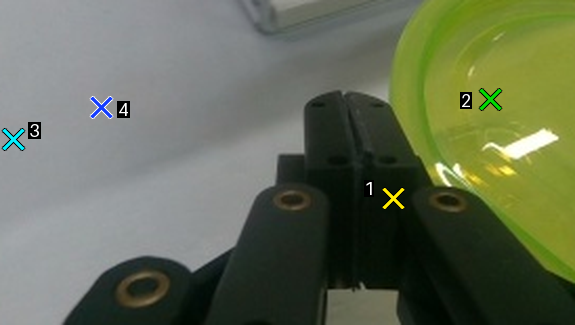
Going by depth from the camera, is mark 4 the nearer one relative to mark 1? No.
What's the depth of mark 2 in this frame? 176mm.
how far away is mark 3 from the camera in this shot 163mm.
